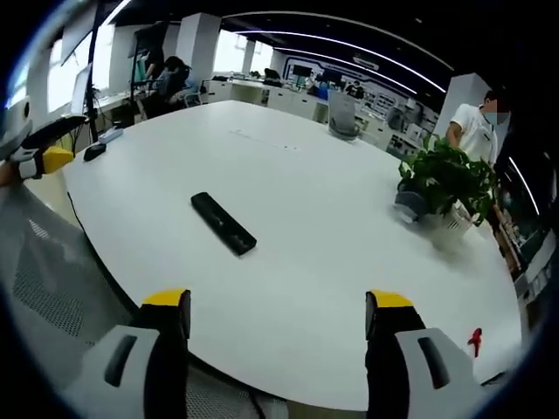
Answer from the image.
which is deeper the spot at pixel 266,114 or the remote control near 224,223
The more distant is the spot at pixel 266,114.
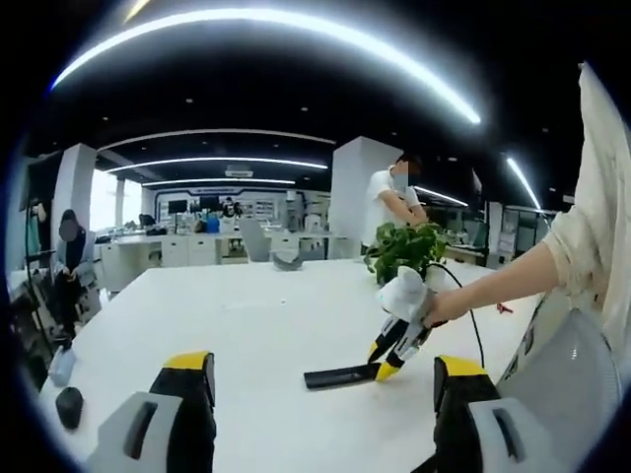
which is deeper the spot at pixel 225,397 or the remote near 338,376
The more distant is the remote near 338,376.
